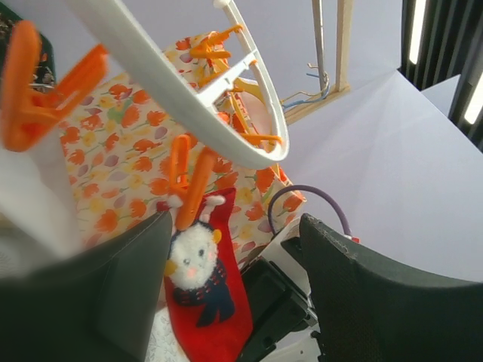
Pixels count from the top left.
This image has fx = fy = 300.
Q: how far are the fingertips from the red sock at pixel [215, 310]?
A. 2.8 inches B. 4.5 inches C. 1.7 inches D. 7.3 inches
B

